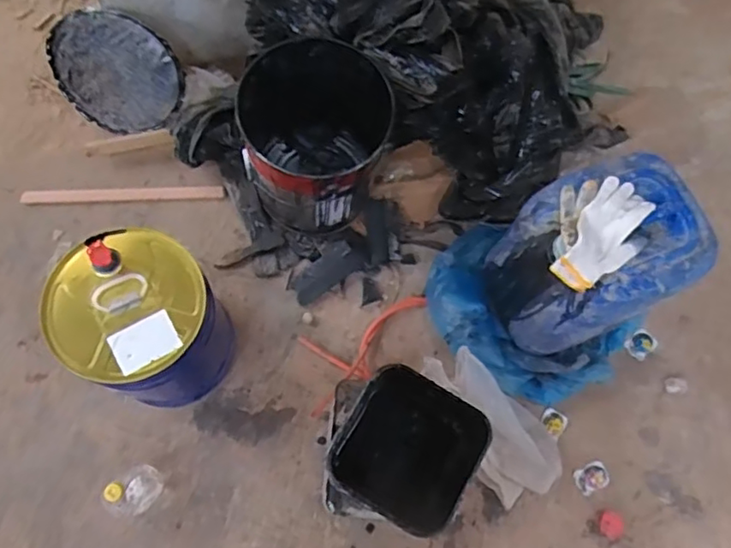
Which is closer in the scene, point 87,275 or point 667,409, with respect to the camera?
point 87,275

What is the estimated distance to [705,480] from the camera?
1.259 metres

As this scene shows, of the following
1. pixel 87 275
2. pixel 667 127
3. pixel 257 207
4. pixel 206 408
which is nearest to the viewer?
pixel 87 275

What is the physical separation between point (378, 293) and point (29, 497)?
0.815 m

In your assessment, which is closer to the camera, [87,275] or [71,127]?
[87,275]

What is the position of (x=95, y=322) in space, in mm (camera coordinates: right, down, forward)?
(-428, 77, 948)

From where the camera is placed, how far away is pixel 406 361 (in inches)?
52.16

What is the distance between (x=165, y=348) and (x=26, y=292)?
532 mm

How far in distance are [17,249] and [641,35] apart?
5.458 ft

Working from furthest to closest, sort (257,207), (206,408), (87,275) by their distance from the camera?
(257,207)
(206,408)
(87,275)

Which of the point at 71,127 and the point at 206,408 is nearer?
the point at 206,408

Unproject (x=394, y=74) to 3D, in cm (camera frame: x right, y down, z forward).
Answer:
(5.5, -38.7, 115.7)

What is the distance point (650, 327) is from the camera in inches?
54.85

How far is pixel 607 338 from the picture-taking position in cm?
132.1

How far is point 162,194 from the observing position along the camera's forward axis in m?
1.392

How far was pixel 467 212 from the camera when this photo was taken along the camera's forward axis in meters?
1.346

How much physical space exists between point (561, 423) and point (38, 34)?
1605 mm

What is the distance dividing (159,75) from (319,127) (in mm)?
372

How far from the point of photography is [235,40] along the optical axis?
1438 mm

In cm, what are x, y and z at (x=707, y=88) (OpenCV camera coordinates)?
(92.2, -50.0, 161.3)

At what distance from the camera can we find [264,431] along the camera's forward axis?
4.098 feet

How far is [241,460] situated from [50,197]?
27.76 inches

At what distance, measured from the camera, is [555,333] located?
3.772 feet
